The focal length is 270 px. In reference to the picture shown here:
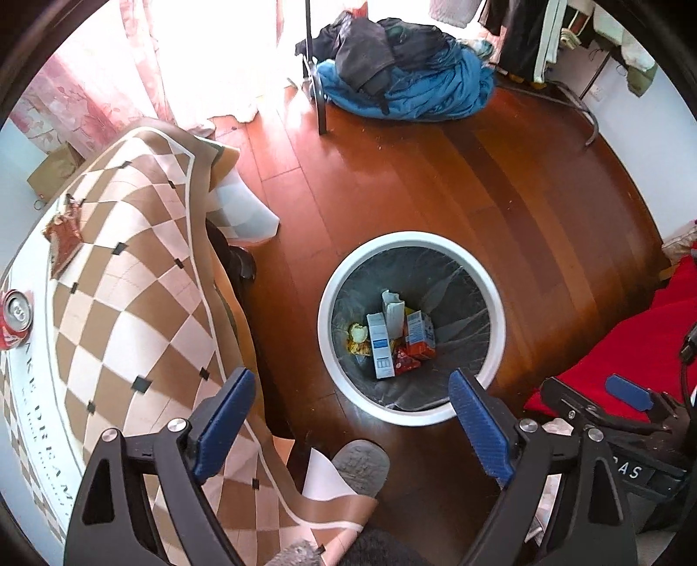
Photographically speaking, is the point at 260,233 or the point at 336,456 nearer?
the point at 336,456

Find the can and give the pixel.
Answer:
[15,318]

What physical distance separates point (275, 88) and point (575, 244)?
1.240 m

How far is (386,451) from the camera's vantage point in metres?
0.523

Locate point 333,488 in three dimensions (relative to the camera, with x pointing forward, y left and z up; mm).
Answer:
(296, 23, -260)

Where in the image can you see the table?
(26, 409)

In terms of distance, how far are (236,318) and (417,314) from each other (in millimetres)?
328

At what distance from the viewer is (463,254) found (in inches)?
13.37

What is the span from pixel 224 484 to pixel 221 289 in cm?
25.8

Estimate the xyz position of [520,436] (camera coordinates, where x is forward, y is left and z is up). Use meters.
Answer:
(0.062, -0.053, -0.043)

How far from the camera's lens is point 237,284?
1.866ft

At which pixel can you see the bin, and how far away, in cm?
[501,322], 31.9 cm

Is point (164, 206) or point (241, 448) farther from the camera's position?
point (164, 206)

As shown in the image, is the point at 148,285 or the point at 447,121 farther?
the point at 447,121

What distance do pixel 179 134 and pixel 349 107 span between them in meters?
0.557

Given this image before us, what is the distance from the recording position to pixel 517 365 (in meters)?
0.565

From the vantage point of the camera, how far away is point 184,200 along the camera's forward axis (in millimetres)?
288

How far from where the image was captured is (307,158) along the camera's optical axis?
27.63 inches

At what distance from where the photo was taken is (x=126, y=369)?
0.470 ft

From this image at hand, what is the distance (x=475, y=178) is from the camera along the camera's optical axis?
690 millimetres
